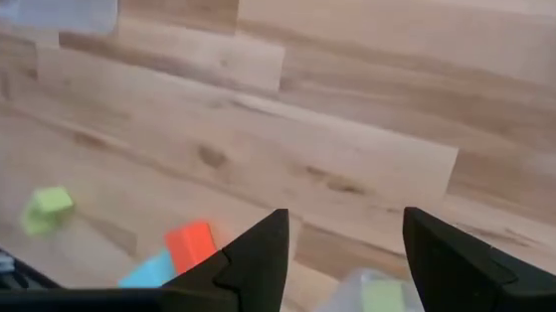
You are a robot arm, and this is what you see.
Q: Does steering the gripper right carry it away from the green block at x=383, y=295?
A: no
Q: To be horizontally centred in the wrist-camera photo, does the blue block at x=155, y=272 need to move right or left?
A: right
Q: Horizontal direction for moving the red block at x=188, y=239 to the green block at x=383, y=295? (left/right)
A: right
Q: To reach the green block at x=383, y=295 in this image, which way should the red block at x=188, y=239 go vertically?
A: down
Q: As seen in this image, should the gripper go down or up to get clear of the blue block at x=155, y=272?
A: up
